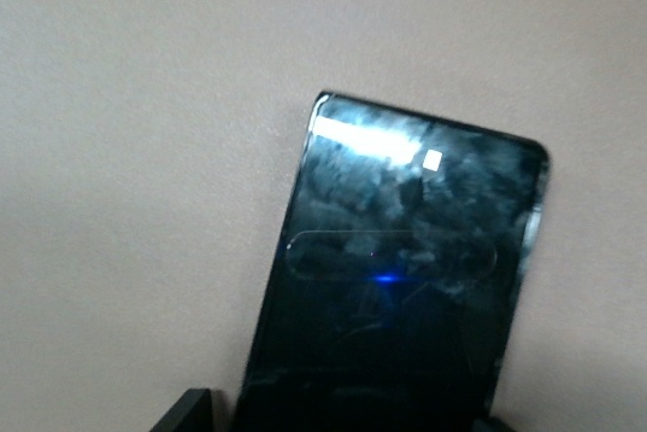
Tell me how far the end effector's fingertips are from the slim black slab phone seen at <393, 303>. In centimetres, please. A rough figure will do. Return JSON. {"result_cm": 5}
